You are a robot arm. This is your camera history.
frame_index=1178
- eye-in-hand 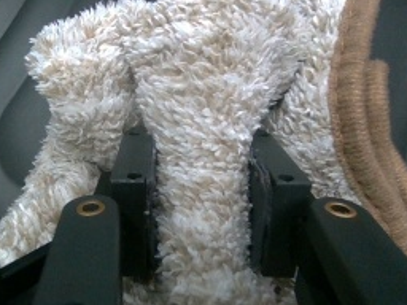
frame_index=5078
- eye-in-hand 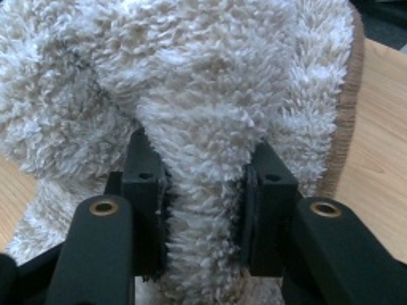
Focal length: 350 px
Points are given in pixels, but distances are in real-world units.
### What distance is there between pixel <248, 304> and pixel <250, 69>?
Roughly 6.4 centimetres.

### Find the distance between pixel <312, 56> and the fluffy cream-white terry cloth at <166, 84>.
Roughly 5.8 centimetres.

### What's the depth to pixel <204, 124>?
Roughly 8.8 centimetres.

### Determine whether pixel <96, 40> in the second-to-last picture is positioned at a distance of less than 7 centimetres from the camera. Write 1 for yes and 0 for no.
0

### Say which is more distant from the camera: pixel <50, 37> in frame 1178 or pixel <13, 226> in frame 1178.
Pixel <50, 37> in frame 1178.

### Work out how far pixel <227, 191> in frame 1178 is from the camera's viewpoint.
Roughly 9.5 centimetres.

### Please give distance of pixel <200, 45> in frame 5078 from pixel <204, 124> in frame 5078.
Roughly 2.0 centimetres.

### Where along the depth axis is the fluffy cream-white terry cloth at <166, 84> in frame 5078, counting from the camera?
Roughly 8.9 centimetres.

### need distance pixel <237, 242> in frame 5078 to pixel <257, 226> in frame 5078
Roughly 1.2 centimetres.

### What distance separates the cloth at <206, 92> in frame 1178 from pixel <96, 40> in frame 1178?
Roughly 4.9 centimetres.

